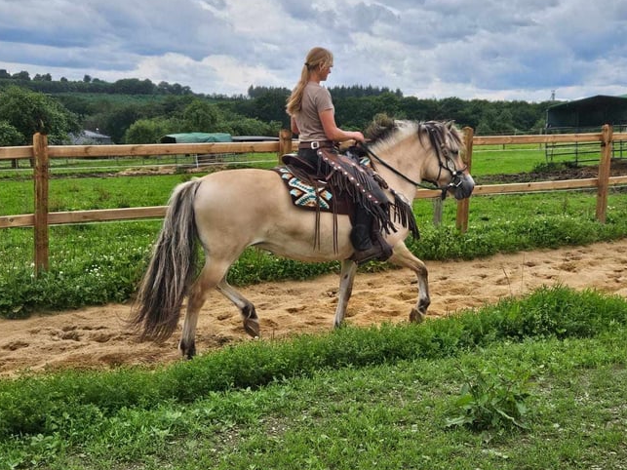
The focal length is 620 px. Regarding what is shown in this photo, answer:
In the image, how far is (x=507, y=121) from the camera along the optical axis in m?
41.8

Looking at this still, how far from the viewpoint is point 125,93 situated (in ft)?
234

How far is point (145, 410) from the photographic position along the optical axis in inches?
163

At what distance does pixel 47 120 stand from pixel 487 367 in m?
47.1

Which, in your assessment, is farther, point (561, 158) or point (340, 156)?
point (561, 158)

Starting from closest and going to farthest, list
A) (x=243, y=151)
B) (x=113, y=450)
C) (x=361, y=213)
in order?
1. (x=113, y=450)
2. (x=361, y=213)
3. (x=243, y=151)

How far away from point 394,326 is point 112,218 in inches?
148

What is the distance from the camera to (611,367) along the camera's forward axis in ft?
15.6

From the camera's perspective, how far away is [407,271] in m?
8.71

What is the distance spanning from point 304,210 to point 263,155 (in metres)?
30.3

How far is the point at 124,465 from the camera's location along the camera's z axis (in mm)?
3413

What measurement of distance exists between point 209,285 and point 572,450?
3187mm

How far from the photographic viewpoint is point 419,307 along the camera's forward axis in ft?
21.1

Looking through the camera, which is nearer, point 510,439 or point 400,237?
point 510,439

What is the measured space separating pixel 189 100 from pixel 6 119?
2036 centimetres

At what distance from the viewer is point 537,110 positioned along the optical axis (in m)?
47.1

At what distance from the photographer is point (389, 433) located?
3.65 meters

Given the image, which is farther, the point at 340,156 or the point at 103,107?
the point at 103,107

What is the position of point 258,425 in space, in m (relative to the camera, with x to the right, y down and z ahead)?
(-0.34, 1.18, 3.86)

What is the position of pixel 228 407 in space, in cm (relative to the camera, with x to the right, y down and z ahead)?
(-55, 112, 405)

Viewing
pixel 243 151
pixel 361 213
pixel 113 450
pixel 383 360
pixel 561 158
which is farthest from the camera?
pixel 561 158

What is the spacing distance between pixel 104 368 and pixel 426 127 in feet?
13.2

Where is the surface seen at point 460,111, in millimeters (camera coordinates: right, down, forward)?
(7493, -6272, 31605)
